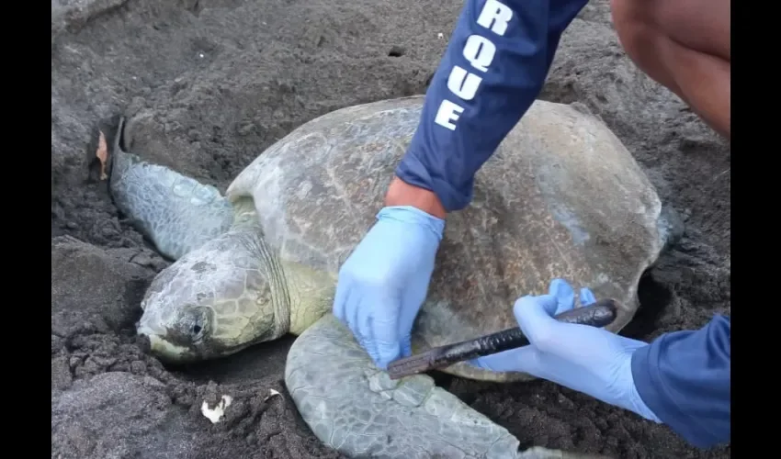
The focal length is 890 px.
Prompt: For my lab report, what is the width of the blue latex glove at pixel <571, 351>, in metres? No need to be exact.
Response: 0.10m

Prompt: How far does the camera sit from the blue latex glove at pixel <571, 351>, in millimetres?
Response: 924mm

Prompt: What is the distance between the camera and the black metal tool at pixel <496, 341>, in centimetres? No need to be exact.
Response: 95cm

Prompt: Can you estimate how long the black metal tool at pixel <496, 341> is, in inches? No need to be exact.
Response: 10in

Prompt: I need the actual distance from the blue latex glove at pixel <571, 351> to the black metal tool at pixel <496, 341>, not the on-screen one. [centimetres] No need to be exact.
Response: 8cm

